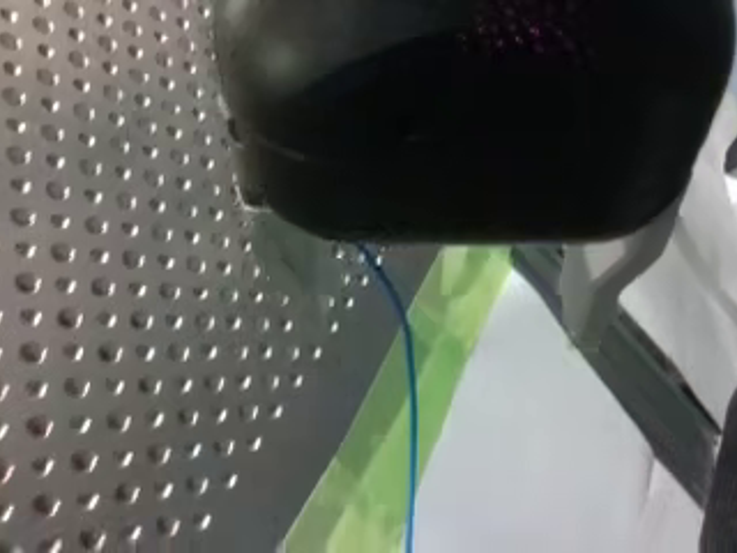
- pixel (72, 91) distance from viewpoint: 13 in
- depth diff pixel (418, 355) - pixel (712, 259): -14 in
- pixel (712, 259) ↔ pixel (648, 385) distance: 10 in
